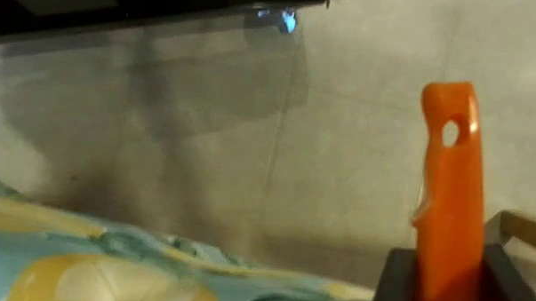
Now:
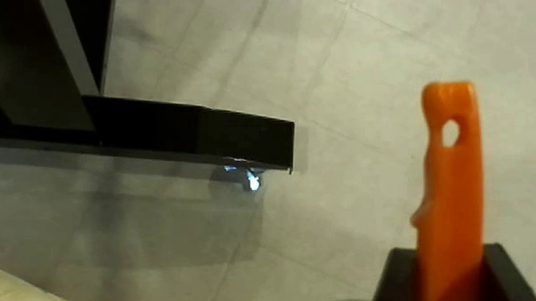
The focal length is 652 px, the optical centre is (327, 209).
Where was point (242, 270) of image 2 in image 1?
[297, 116]
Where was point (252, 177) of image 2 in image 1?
[287, 16]
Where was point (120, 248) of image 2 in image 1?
[173, 116]
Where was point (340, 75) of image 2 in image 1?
out of view
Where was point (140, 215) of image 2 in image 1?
[184, 79]
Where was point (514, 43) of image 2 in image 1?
out of view
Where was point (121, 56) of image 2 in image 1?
out of view
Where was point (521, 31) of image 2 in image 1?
out of view
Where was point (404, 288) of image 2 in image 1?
on the gripper
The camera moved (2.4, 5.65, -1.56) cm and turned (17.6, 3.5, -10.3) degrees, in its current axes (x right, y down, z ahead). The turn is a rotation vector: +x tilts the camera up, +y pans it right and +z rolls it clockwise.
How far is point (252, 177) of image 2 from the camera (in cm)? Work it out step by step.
Same point in image 1: (287, 16)
Lens distortion: small
Corrected for the turn = (287, 16) rotated by (-17.6, -3.5, 10.3) degrees = (266, 213)
Disparity in y = 213 − 177 = 36 px
Pixels from centre = 213 − 209 = 4 px
Depth = (focal length × move down − pixels from centre × move ahead) / disparity = (652 × 5.65 − 4 × (-1.56)) / 36 = (3683.8 − (-6.24)) / 36 = 3690.04 / 36 = 102.5 cm
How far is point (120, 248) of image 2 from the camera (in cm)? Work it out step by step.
Same point in image 1: (173, 116)
Lens distortion: small
Corrected for the turn = (173, 116) rotated by (-17.6, -3.5, 10.3) degrees = (132, 287)
Disparity in y = 287 − 248 = 39 px
Pixels from centre = 287 − 209 = 78 px
Depth = (focal length × move down − pixels from centre × move ahead) / disparity = (652 × 5.65 − 78 × (-1.56)) / 39 = (3683.8 − (-121.68)) / 39 = 3805.48 / 39 = 97.6 cm
